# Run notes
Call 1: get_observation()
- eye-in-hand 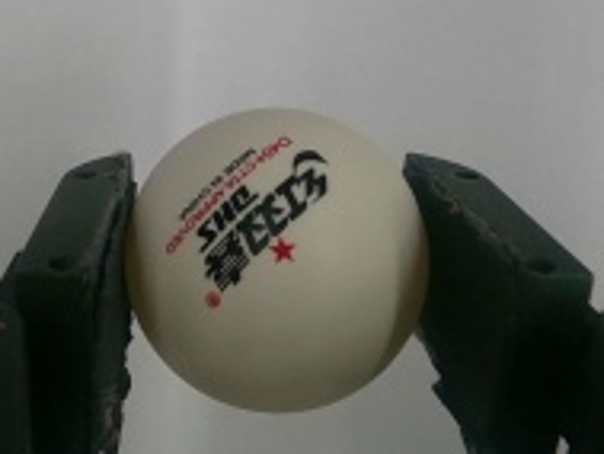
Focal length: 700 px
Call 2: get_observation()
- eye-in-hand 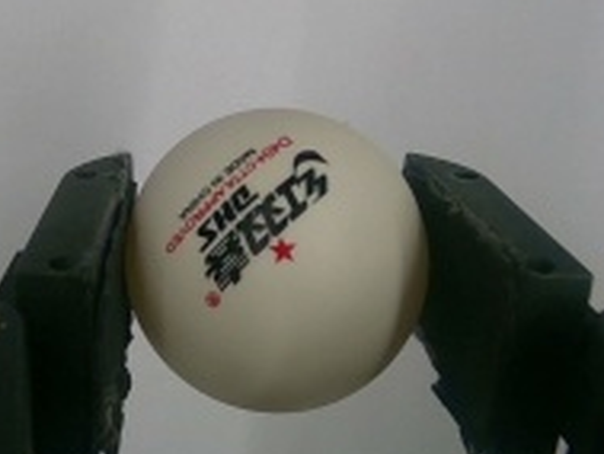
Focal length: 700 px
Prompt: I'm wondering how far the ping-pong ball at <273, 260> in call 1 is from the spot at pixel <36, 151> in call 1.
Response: I get 12.5 cm.

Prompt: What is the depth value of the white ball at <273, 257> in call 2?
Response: Depth: 6.7 cm.

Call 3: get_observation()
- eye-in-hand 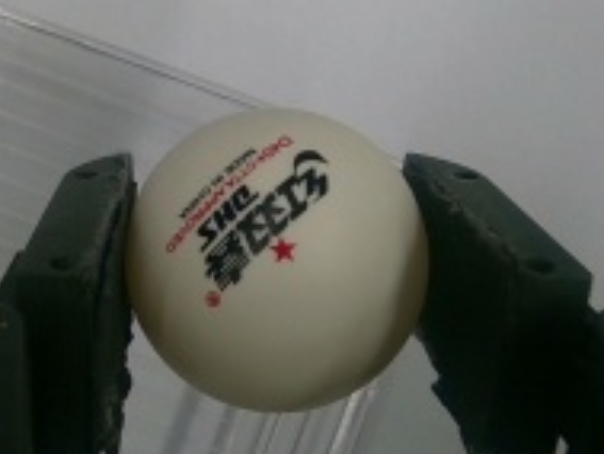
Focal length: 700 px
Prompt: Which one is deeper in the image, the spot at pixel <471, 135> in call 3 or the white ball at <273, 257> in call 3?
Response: The spot at pixel <471, 135> in call 3, I'd say.

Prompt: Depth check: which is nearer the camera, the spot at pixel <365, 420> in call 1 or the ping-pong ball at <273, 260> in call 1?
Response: That would be the ping-pong ball at <273, 260> in call 1.

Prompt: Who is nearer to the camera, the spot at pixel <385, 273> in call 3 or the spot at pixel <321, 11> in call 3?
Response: That would be the spot at pixel <385, 273> in call 3.

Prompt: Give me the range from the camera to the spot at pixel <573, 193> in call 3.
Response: Roughly 26.9 cm.

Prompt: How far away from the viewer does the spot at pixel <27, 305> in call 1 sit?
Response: About 6.8 cm.

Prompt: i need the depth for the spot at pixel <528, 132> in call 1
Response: Roughly 20.5 cm.

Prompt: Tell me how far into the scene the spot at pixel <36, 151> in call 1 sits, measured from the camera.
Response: Maybe 17.1 cm.

